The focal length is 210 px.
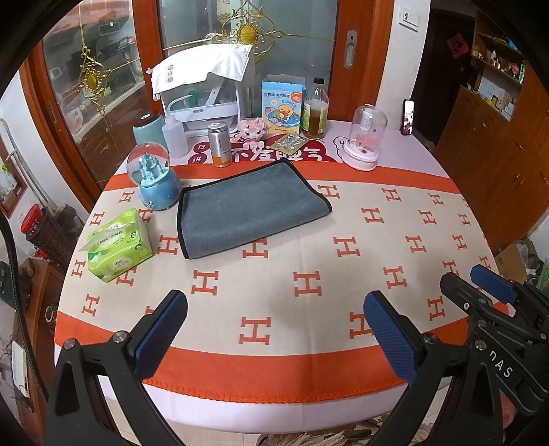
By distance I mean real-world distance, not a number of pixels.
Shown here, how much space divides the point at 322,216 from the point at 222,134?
0.300m

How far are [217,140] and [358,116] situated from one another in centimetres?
35.2

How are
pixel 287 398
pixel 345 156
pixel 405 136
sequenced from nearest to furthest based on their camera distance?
pixel 287 398 → pixel 345 156 → pixel 405 136

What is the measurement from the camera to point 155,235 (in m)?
0.395

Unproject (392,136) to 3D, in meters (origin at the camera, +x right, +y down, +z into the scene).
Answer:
(0.473, -0.383, 0.679)

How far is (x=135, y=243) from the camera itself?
318 mm

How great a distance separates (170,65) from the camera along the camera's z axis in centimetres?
41.2

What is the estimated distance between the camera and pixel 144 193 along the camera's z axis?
387 mm

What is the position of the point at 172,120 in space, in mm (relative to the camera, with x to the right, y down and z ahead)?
(-277, -310, 476)

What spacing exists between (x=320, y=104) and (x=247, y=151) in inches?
9.97

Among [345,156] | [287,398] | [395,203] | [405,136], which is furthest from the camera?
[405,136]

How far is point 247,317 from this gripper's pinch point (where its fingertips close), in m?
0.208

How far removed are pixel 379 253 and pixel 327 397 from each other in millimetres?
280

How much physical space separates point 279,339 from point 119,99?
203.4 cm

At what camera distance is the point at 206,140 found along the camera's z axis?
60.9 cm

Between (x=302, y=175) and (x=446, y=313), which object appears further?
(x=302, y=175)

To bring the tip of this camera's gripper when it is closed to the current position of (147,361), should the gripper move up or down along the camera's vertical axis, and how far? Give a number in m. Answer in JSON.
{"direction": "down", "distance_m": 0.018}

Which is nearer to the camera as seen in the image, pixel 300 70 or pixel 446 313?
pixel 446 313

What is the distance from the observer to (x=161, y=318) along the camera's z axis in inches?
3.18

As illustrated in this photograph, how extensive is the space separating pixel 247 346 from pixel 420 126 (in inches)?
137.89

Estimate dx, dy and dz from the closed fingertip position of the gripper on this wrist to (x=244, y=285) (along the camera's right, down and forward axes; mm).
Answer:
(-47, 54, 210)

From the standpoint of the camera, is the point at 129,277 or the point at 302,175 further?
the point at 302,175

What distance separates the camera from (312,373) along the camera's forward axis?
25.9cm

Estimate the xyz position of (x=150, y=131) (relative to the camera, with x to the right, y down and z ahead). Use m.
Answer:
(-0.352, -0.288, 0.479)

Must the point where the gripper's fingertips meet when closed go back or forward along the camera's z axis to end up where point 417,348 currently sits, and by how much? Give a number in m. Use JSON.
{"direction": "back", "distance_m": 0.072}

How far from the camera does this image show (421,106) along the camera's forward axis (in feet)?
6.993

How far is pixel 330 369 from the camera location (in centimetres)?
26.1
